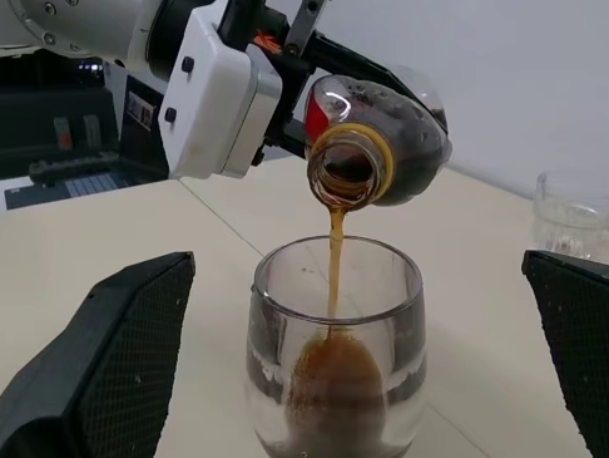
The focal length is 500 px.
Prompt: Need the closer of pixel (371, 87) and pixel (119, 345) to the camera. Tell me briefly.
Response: It looks like pixel (119, 345) is nearer.

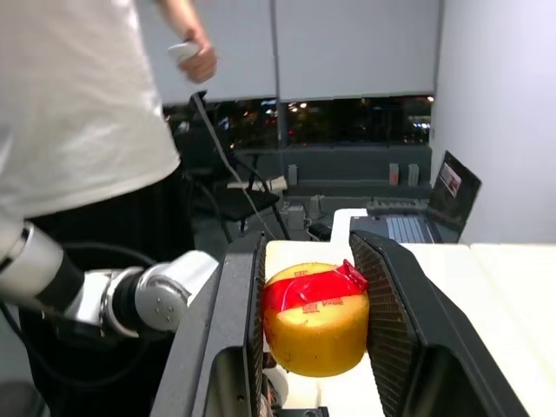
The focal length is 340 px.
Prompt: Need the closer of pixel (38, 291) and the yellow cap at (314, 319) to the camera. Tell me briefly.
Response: It looks like the yellow cap at (314, 319) is nearer.

